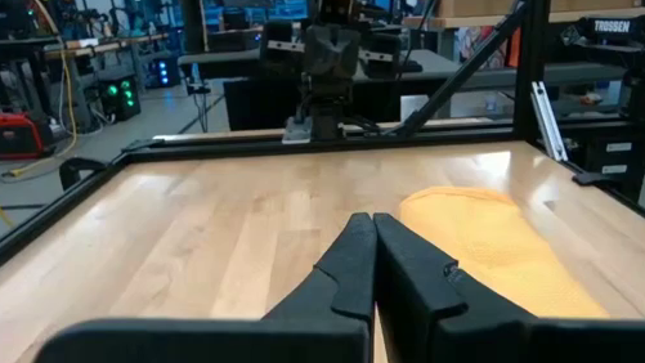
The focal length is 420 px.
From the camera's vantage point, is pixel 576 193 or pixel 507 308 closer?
pixel 507 308

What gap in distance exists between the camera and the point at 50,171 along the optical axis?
10.822 ft

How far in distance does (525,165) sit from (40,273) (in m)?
0.699

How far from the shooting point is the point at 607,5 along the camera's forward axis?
5.990 feet

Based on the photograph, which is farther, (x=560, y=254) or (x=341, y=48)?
(x=341, y=48)

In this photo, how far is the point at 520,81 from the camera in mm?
723

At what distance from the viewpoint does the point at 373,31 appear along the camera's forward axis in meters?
0.595

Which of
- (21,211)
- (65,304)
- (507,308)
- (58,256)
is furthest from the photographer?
(21,211)

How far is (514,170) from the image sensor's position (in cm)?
65.6

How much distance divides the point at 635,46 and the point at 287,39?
0.570 meters

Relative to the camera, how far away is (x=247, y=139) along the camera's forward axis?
2.821 feet

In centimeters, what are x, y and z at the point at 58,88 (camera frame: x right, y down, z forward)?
(-249.5, -88.5, 396.6)

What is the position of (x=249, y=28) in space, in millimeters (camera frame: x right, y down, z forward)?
(-216, -450, 1219)

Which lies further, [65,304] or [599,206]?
[599,206]

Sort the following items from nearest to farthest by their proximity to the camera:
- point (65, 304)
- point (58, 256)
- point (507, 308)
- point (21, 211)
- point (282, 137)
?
1. point (507, 308)
2. point (65, 304)
3. point (58, 256)
4. point (282, 137)
5. point (21, 211)

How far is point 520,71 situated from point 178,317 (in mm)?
665

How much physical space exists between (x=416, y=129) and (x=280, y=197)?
30.6 centimetres

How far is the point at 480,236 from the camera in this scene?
42.5 cm

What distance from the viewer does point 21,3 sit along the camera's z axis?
3720 mm

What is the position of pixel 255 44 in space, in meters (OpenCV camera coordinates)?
(-0.189, -0.388, 1.172)

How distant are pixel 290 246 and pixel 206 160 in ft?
1.240

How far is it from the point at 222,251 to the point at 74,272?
16.8 centimetres

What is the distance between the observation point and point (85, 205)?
2.191 feet
